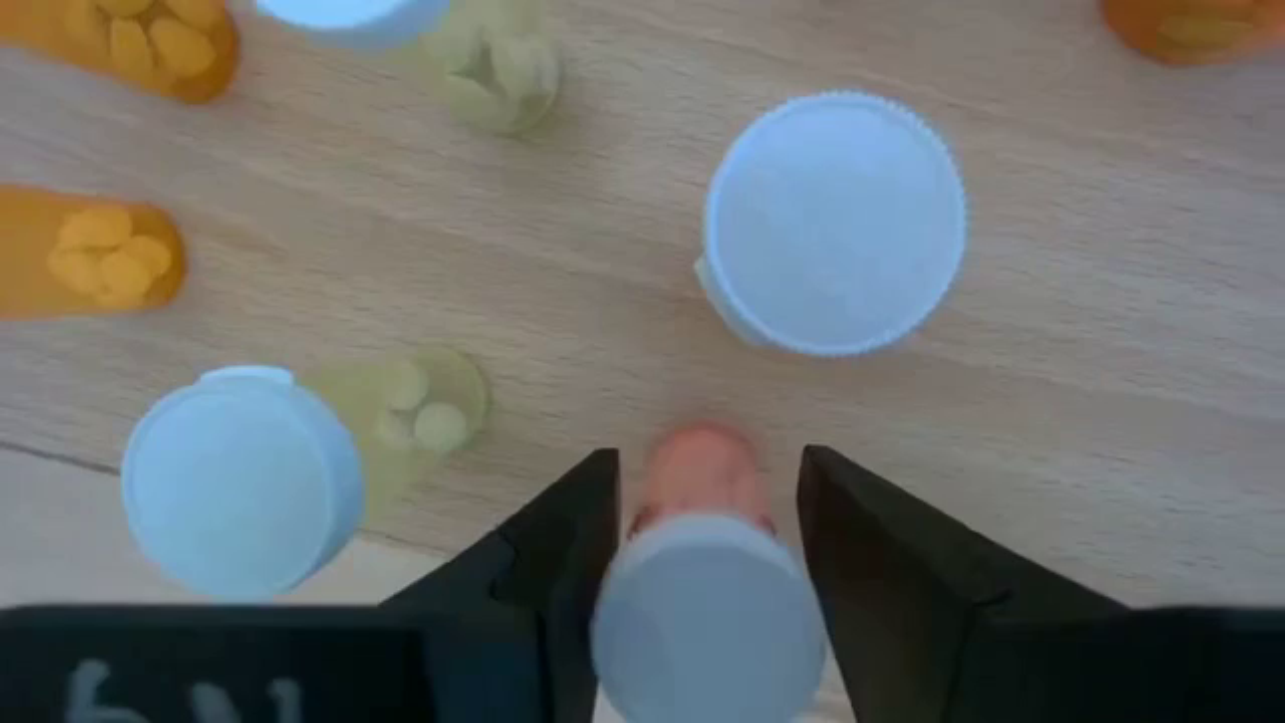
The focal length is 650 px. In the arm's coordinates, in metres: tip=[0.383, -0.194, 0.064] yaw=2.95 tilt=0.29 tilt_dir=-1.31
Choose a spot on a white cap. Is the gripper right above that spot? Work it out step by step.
White cap: at (707, 601)
Spot straight below the gripper: (712, 475)
Offset right in the image ≈ 0.001 m
Offset up in the image ≈ -0.005 m
Image right, in the arm's axes = (cos(yaw), sin(yaw)) = (cos(2.95), sin(2.95)) = (-0.982, 0.190)
Image up, in the arm's axes = (-sin(yaw), cos(yaw)) = (-0.190, -0.982)
Move = offset right · image right + offset up · image up = 0.001 · (-0.982, 0.190) + (-0.005) · (-0.190, -0.982) = (0.000, 0.005) m
New position = tip + move = (0.383, -0.194) + (0.000, 0.005) = (0.383, -0.189) m
Length of the move = √(0.000² + 0.005²) = 0.005 m
Lined up (within 0.02 m)? 0.005 < 0.02, so yes
